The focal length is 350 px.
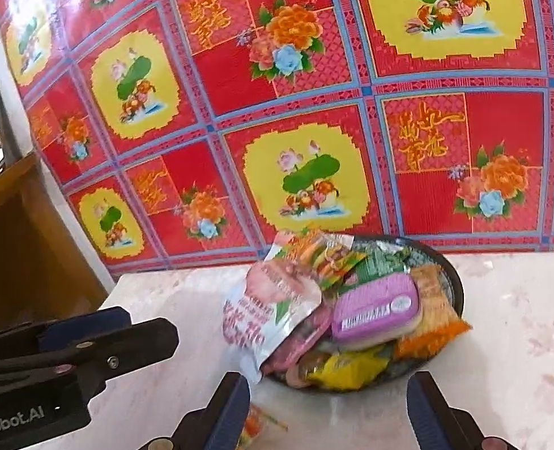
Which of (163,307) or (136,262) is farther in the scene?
(136,262)

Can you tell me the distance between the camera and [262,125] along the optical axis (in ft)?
0.994

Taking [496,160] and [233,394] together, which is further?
[496,160]

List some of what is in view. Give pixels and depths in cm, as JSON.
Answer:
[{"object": "dark plate", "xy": [454, 277], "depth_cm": 23.6}, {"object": "purple tin", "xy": [374, 314], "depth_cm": 19.5}]

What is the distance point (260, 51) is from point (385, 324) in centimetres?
23.1

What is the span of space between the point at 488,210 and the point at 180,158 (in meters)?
0.302

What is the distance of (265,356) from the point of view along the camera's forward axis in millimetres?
209

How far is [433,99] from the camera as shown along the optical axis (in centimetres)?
23.8

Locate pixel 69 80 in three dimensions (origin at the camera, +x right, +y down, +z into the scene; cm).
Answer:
(-25.1, -18.2, 33.9)

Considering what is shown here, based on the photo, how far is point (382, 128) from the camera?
0.874ft

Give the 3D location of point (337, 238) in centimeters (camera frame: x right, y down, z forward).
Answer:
(5.2, 1.1, 29.9)

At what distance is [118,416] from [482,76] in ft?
1.321

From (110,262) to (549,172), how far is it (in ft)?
1.855

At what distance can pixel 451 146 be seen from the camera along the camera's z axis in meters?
0.251

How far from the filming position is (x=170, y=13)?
266mm

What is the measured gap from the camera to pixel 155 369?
0.933 ft

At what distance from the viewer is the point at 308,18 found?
0.239 metres

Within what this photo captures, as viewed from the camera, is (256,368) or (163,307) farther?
(163,307)
